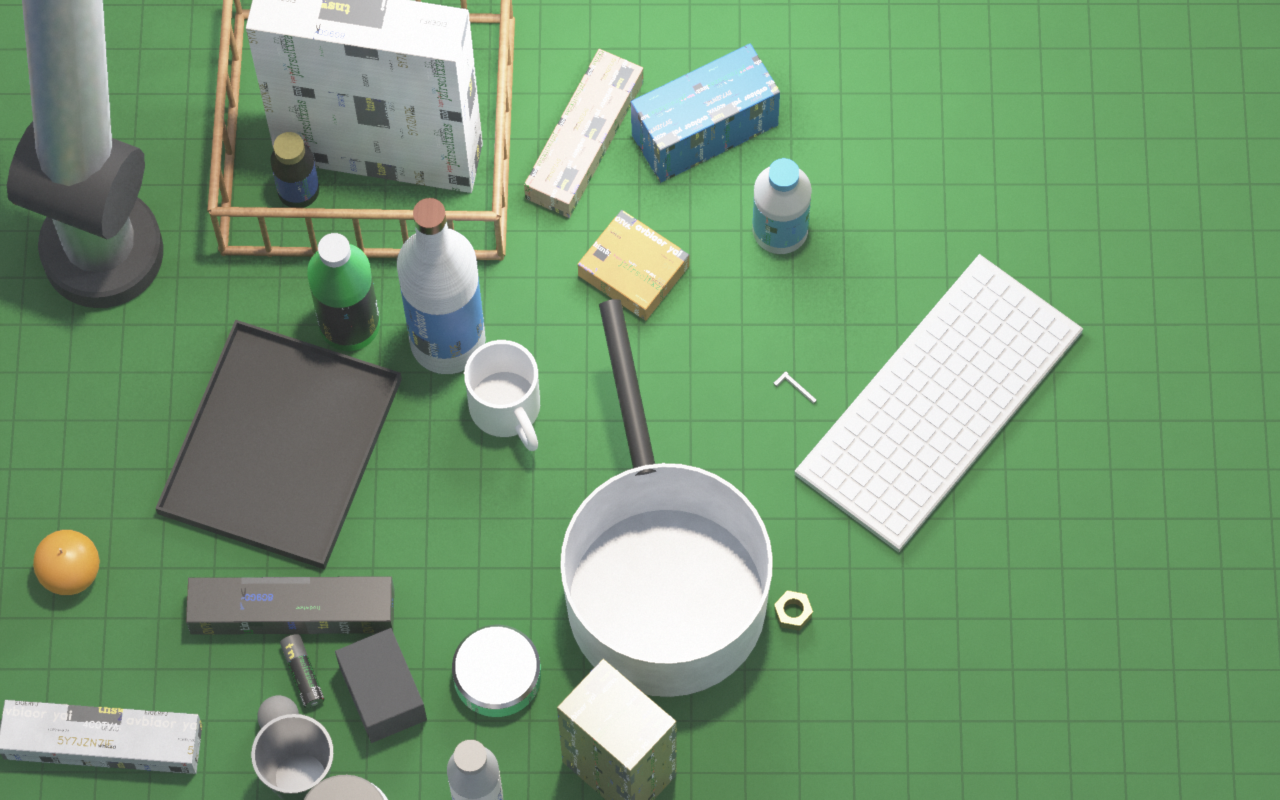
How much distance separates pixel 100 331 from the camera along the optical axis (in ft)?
12.140

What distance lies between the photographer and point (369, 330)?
366.6cm

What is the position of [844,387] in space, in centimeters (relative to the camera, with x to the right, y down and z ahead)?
(20.4, -1.2, 367.1)

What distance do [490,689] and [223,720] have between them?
26.2 cm

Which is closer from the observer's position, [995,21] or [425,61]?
[425,61]

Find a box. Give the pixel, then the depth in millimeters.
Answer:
(617, 737), 3352 millimeters

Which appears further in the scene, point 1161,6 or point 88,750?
point 1161,6

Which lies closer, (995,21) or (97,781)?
(97,781)

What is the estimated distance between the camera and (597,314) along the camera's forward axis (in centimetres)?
370.3

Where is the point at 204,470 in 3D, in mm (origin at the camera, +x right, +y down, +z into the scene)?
(-431, 70, 3640)

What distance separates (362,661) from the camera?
3512 mm

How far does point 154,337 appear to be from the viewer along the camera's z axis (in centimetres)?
369.7

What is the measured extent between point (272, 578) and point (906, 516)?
2.036 ft

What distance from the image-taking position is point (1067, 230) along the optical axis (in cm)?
373.3

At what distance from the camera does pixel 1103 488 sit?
3.628 m

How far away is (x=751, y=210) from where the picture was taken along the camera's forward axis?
3.744 meters

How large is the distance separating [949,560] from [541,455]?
41.6cm

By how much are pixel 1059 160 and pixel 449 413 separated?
67.8 cm
